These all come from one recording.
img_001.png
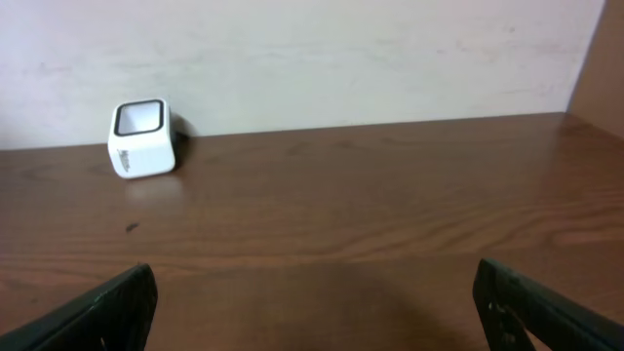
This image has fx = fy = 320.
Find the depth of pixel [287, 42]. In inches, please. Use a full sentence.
From the lens, pixel [287, 42] is about 20.8 inches away.
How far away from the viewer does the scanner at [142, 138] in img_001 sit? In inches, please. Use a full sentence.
The depth at the scanner at [142, 138] in img_001 is 18.1 inches.
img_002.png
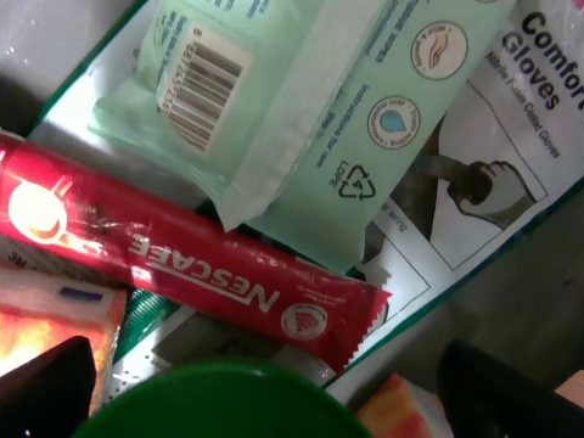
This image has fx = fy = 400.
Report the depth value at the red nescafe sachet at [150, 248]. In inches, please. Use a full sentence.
Measured from the camera, the red nescafe sachet at [150, 248] is 4.4 inches away.
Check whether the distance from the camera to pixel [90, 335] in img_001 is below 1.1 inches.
no
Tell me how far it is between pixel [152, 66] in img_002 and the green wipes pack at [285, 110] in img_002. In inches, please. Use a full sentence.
Pixel [152, 66] in img_002 and the green wipes pack at [285, 110] in img_002 are 1.4 inches apart.
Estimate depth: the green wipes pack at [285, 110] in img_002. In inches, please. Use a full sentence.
The photo places the green wipes pack at [285, 110] in img_002 at a depth of 4.0 inches.
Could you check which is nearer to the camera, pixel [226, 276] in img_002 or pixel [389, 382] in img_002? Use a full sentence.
Of pixel [389, 382] in img_002 and pixel [226, 276] in img_002, the one nearer the lens is pixel [226, 276] in img_002.
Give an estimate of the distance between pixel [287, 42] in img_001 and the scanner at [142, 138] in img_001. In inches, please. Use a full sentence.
The distance from pixel [287, 42] in img_001 to the scanner at [142, 138] in img_001 is 10.8 inches.
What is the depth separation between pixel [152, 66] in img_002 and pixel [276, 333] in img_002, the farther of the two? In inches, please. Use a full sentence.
Relative to pixel [152, 66] in img_002, pixel [276, 333] in img_002 is further back by 1.3 inches.
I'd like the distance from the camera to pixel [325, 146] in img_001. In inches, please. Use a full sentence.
Seen from the camera, pixel [325, 146] in img_001 lies at a depth of 21.3 inches.
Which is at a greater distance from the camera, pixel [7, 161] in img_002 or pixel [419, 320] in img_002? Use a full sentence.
From the camera's viewpoint, the farther of pixel [7, 161] in img_002 and pixel [419, 320] in img_002 is pixel [419, 320] in img_002.
